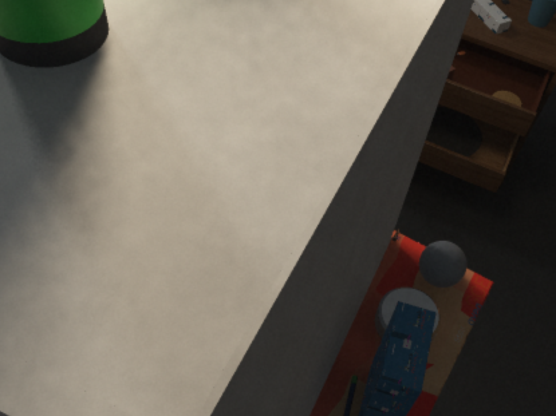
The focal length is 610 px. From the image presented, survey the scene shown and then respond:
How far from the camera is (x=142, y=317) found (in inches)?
9.18

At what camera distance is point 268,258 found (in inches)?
9.90

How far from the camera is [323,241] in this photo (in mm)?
297

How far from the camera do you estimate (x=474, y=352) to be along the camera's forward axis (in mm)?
1766

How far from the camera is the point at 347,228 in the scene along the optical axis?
0.365 meters

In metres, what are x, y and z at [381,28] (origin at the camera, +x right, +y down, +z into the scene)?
(0.059, -0.102, 0.348)

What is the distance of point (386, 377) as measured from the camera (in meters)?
0.602

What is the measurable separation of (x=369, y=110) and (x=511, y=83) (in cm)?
168.9

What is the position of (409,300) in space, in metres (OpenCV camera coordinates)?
(0.178, 0.125, 0.817)

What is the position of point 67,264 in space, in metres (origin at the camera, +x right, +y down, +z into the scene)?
(-0.083, 0.022, 0.246)

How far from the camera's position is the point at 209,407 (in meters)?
0.214

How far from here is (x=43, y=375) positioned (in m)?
0.218

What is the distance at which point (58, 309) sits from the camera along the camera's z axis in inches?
9.21

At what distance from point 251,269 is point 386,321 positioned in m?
0.583
